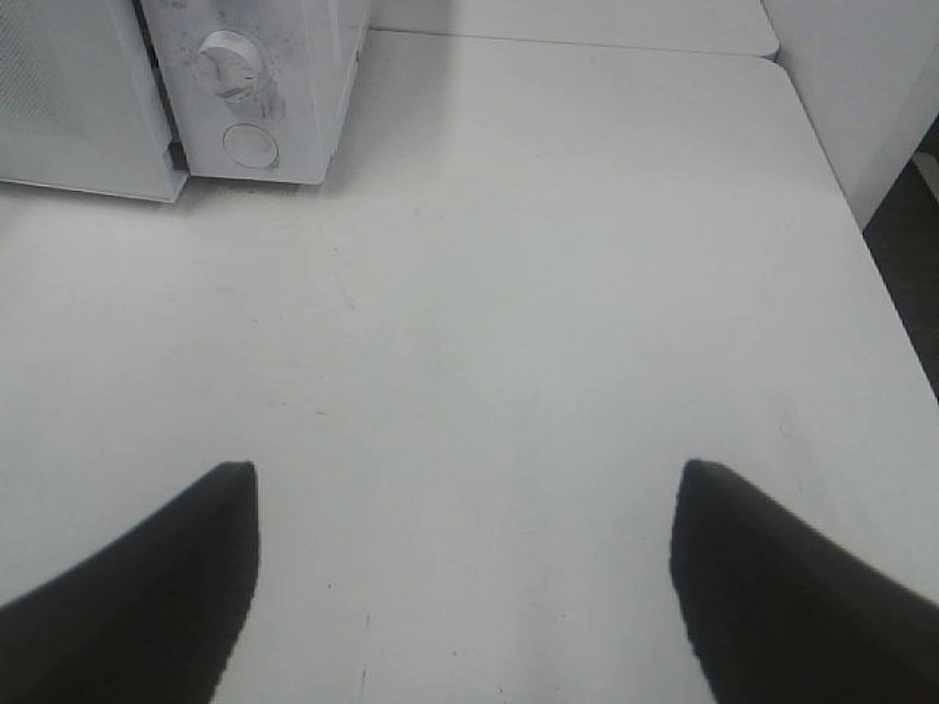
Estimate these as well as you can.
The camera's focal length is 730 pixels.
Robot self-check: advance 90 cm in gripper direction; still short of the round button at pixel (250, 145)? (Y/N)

N

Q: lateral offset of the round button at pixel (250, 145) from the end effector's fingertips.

I'd say 0.138 m to the left.

